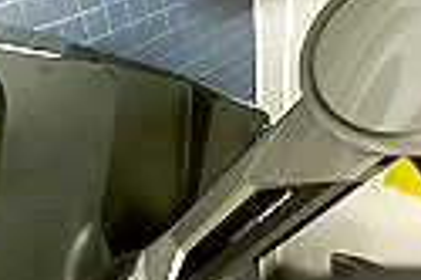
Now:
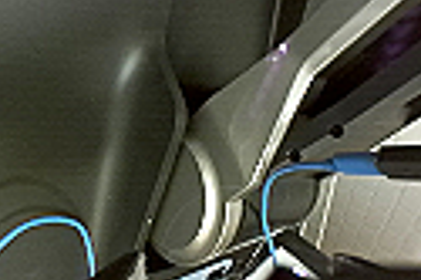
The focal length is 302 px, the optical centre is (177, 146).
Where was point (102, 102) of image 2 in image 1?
[61, 274]
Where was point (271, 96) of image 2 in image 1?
[165, 266]
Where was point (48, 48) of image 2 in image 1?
[25, 255]
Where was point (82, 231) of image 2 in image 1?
out of view
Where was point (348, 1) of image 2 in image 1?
[199, 216]
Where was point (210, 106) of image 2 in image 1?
[132, 267]
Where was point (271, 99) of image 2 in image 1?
[165, 269]
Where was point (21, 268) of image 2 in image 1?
out of view
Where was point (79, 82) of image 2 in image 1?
[44, 267]
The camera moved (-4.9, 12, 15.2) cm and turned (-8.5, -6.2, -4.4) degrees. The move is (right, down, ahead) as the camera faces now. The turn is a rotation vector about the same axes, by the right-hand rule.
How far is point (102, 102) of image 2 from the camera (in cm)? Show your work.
Match in image 1: (61, 274)
Lens distortion: small
With the camera's turn undone = (61, 274) rotated by (8.5, 6.2, 4.4) degrees = (95, 213)
Parallax in y = 213 - 102 = 111 px
Pixels from centre = 213 - 146 = 67 px
Depth = (focal length · move down - pixels from centre · move ahead) / parallax = (302 · 12 - 67 · 15.2) / 111 = (3624 - 1018.4) / 111 = 2605.6 / 111 = 23.5 cm
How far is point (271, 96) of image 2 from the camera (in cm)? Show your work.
Match in image 1: (165, 266)
Lens distortion: small
With the camera's turn undone = (165, 266) rotated by (8.5, 6.2, 4.4) degrees = (190, 217)
Parallax in y = 217 - 96 = 121 px
Pixels from centre = 217 - 146 = 71 px
Depth = (focal length · move down - pixels from centre · move ahead) / parallax = (302 · 12 - 71 · 15.2) / 121 = (3624 - 1079.2) / 121 = 2544.8 / 121 = 21.0 cm
